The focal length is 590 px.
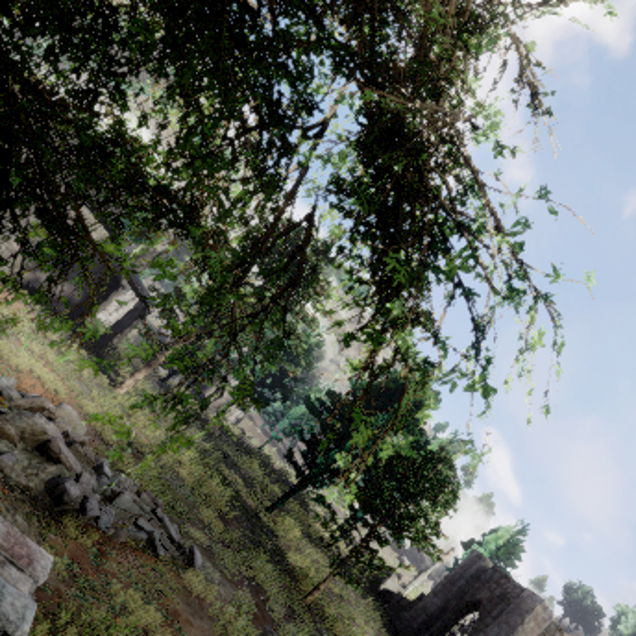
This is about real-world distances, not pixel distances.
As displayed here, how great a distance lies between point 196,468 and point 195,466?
7.12 ft

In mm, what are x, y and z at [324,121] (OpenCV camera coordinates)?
(48, -659, 2252)

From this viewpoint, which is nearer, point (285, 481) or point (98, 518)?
point (98, 518)

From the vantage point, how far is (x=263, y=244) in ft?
7.65

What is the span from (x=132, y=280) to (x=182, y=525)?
1508cm

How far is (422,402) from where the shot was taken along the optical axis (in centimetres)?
3059

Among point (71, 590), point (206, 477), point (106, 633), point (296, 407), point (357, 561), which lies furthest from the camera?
point (296, 407)

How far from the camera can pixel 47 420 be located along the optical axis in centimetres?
1336

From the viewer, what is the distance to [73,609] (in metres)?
9.09

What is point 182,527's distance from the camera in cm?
1644

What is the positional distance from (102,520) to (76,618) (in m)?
3.58

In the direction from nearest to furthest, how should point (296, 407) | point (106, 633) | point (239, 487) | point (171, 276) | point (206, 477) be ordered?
point (171, 276) → point (106, 633) → point (206, 477) → point (239, 487) → point (296, 407)

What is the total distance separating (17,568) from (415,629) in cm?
2676

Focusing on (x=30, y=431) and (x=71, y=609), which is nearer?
(x=71, y=609)

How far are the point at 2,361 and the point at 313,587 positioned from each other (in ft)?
42.1

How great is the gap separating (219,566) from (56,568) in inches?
254

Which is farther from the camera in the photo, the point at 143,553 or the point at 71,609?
the point at 143,553

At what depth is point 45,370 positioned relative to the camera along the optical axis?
17825mm

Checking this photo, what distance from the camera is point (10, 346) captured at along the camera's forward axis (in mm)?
16759

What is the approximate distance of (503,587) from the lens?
26373 mm

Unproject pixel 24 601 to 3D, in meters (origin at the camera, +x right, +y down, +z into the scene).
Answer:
(-2.23, 2.23, 4.72)

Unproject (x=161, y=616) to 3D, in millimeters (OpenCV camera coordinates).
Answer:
(-2877, 5603, 10867)

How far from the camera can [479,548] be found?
41184 mm
